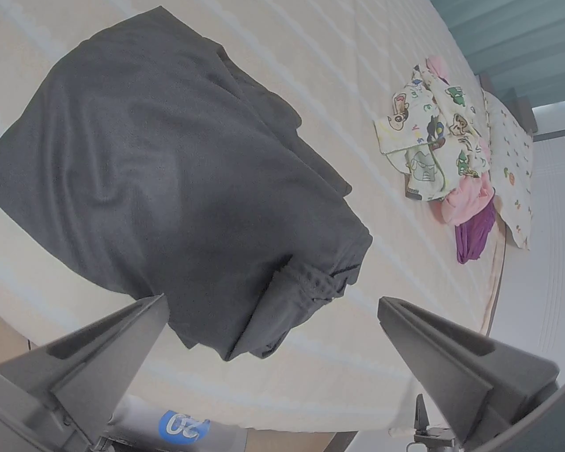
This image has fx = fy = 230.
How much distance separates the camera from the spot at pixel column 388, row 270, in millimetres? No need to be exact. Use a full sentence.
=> In camera coordinates, the spot at pixel column 388, row 270 has a depth of 322 mm.
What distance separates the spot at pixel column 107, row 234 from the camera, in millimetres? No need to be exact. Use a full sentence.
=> The distance between the lens and the spot at pixel column 107, row 234 is 129 mm.
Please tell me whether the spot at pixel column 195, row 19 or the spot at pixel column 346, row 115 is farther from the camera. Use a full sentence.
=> Comparing the spot at pixel column 195, row 19 with the spot at pixel column 346, row 115, the object at greater depth is the spot at pixel column 346, row 115.
